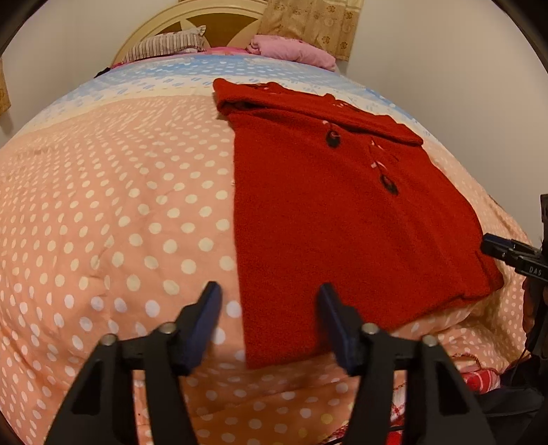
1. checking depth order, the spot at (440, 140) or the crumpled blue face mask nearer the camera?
I don't see any crumpled blue face mask in this image.
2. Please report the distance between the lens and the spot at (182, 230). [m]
0.132 m or so.
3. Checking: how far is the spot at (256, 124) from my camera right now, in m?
0.228 m.
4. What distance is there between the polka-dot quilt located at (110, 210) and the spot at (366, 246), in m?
About 0.193 m apart.
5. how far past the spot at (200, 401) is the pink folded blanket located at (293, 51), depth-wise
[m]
Depth difference is 0.955 m.
